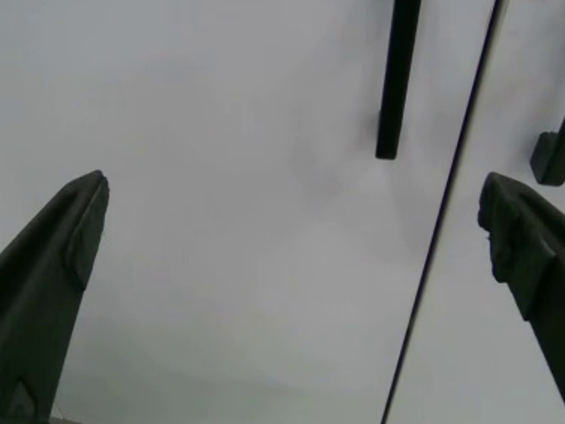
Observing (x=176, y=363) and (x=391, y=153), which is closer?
(x=391, y=153)

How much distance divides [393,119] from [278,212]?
0.338ft

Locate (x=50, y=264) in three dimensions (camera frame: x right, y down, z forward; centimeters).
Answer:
(-4.3, 1.0, 9.0)

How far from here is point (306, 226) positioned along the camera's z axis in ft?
1.07

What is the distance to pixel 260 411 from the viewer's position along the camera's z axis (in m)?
0.48

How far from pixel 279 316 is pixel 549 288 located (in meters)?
0.30

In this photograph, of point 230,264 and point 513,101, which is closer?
point 513,101

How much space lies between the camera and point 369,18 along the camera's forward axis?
0.785 ft

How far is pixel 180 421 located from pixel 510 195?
48.8cm

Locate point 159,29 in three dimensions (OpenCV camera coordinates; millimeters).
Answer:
(-66, -98, 258)

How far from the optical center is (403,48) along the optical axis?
0.754 feet

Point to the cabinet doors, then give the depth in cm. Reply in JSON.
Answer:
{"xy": [236, 153], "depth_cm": 29.9}

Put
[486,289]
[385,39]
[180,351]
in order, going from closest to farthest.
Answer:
[385,39], [486,289], [180,351]

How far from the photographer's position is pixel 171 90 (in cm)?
27.9

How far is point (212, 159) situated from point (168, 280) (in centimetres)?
12.4

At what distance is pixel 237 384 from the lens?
45.5 centimetres

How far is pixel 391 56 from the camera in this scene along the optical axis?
9.17 inches

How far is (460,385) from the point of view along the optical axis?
0.40 metres
